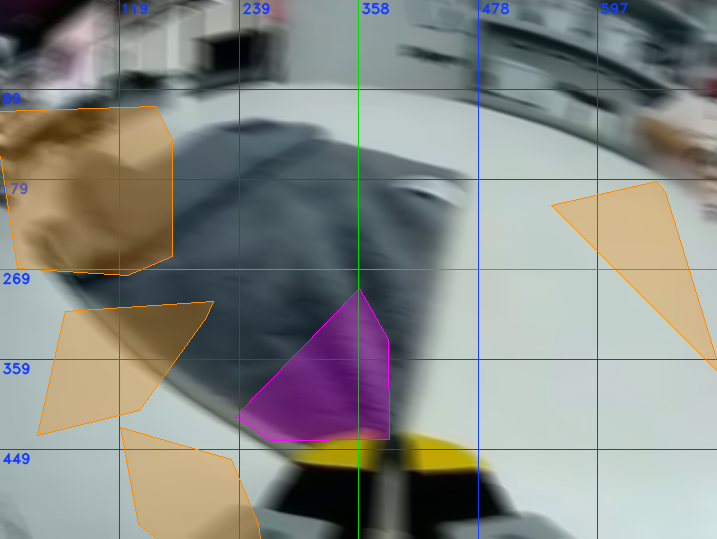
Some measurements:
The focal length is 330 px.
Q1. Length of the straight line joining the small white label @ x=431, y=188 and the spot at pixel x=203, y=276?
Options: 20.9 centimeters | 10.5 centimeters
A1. 20.9 centimeters

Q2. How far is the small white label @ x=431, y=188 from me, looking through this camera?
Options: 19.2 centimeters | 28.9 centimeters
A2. 28.9 centimeters

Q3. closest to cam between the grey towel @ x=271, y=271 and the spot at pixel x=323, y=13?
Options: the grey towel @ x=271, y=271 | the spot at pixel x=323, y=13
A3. the grey towel @ x=271, y=271

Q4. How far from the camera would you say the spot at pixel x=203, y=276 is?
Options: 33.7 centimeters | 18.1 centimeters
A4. 18.1 centimeters

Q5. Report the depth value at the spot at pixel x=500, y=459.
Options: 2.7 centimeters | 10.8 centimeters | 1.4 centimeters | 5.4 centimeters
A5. 10.8 centimeters

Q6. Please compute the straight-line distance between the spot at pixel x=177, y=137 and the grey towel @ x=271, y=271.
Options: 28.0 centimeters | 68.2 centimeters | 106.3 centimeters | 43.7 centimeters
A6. 43.7 centimeters

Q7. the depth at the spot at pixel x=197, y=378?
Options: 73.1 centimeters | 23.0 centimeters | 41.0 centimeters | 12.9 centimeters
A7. 12.9 centimeters

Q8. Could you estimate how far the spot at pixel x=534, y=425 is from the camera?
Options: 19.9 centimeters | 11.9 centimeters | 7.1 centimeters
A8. 11.9 centimeters

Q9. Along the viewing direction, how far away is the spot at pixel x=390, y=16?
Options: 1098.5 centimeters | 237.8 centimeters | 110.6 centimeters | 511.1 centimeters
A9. 237.8 centimeters

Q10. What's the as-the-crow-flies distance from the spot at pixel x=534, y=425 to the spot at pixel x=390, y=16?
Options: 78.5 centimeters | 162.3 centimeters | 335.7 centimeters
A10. 335.7 centimeters

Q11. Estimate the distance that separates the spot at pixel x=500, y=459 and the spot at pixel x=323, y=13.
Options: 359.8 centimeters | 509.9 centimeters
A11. 359.8 centimeters

